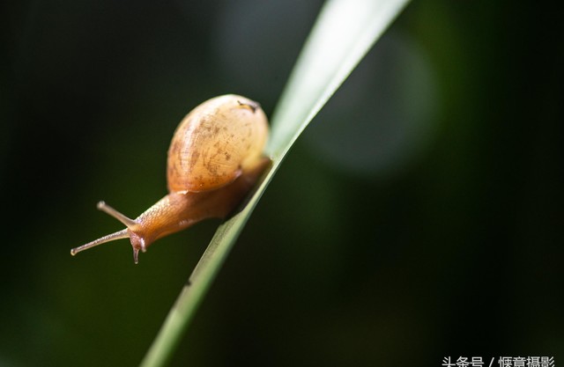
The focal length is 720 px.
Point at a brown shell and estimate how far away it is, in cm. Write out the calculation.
Position in the image: (216, 143)
Edge pixels: (168, 187), (259, 106)
Size in pixels = √((259 − 168)² + (187 − 106)²) = 122 px
Actual size ≈ 1.3 cm
Distance from the camera = focal length × actual size / size in pixels = 720 × 1.3 / 122 = 7.7 cm
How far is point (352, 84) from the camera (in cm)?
9.6
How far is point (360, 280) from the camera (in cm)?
8.2
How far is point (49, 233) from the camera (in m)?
0.093
